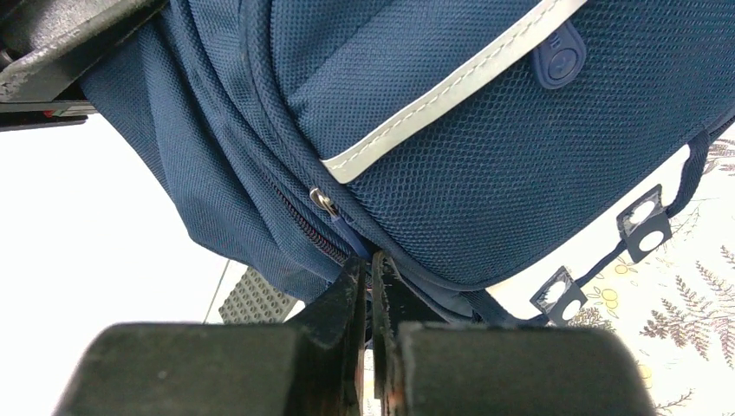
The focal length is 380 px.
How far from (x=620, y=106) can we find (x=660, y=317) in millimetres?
247

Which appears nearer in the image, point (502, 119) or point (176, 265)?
point (502, 119)

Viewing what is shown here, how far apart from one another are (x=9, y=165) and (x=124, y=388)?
0.665 meters

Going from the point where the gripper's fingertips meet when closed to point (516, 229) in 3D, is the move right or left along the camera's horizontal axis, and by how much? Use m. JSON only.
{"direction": "right", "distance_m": 0.054}

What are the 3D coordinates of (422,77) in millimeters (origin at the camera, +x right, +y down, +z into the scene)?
(14, -35, 99)

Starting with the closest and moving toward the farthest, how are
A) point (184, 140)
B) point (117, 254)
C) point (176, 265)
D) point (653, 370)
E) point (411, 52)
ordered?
point (411, 52) < point (184, 140) < point (653, 370) < point (117, 254) < point (176, 265)

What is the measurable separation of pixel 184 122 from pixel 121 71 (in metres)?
0.028

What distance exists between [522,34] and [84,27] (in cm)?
12.3

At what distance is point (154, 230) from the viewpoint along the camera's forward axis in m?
0.642

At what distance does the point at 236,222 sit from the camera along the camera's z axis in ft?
0.474

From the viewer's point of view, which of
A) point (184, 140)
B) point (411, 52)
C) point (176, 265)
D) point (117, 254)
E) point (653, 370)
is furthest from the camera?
point (176, 265)

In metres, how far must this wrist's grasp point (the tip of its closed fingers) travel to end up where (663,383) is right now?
0.263

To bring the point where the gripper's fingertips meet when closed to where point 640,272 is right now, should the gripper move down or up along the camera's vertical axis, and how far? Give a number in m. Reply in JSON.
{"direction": "down", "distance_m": 0.031}

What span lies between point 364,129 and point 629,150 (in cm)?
9.6

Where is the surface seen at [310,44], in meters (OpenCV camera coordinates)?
(-0.016, -0.045, 0.099)

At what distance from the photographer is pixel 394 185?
117 millimetres

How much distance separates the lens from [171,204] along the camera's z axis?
0.661 m

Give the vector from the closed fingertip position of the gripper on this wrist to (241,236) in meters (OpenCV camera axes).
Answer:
(-0.051, -0.009, 0.001)

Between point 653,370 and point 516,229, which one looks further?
point 653,370

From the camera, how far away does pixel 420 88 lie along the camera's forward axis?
0.327ft

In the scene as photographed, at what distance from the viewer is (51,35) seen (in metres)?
0.108

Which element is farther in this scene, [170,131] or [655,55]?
[170,131]

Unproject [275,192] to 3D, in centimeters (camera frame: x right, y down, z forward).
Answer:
(-3.3, -0.7, 12.9)

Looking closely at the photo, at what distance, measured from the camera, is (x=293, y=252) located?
0.142 metres

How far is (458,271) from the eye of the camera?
0.142 metres

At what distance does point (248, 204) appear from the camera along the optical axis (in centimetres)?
14.1

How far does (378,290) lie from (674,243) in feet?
1.017
